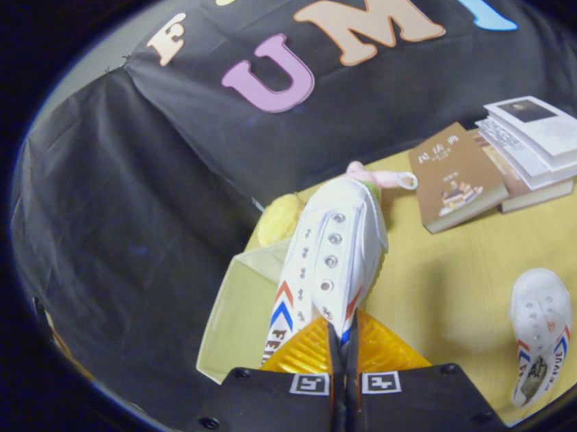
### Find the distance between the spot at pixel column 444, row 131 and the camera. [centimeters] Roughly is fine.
roughly 43 centimeters

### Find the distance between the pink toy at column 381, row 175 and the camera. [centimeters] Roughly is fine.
roughly 45 centimeters

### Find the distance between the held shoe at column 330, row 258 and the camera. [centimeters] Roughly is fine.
roughly 13 centimeters

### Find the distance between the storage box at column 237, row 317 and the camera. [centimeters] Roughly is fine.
roughly 38 centimeters

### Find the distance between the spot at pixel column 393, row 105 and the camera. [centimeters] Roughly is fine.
roughly 60 centimeters

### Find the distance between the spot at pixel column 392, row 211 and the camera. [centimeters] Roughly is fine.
roughly 46 centimeters

